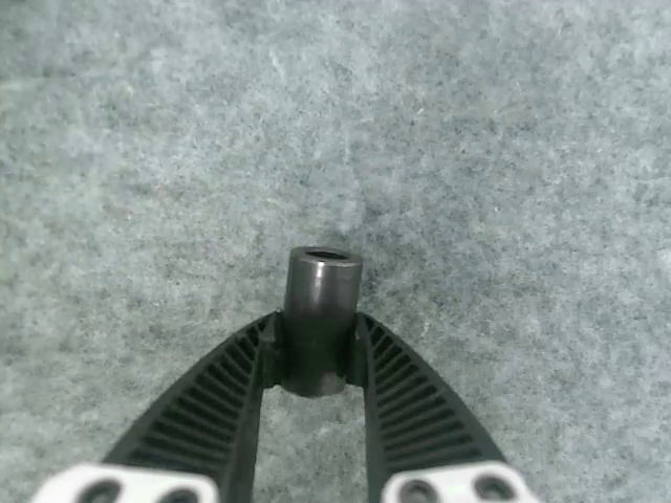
Is the surface at x=402, y=463 more distant from the camera than 200 millimetres? Return a boolean. -> False
At what distance from the camera does the dark sleeve at x=326, y=284 appear? -> 119 millimetres
What's the distance to the surface at x=416, y=445 from the camera position? -> 87 millimetres
am i right that the surface at x=498, y=179 is further from camera than the surface at x=372, y=384
Return a boolean. -> True
